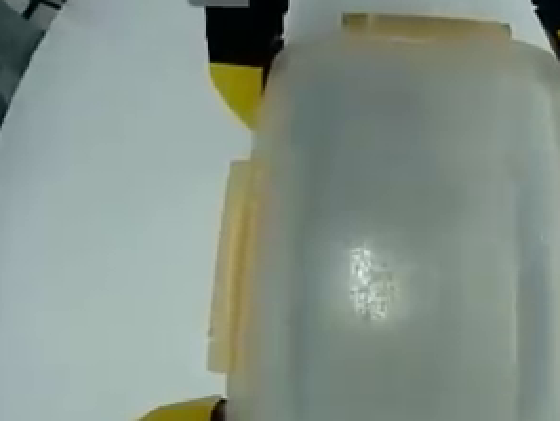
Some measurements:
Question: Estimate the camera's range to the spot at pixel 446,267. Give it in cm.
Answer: 9.7 centimetres

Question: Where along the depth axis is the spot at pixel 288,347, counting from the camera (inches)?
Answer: 4.0 inches

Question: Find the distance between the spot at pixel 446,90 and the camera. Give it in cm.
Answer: 11.1 centimetres

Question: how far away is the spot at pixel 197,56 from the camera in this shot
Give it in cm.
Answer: 24.8 centimetres

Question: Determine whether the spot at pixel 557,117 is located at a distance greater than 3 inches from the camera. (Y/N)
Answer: Y

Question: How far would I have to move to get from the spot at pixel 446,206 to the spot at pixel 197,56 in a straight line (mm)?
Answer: 204 millimetres

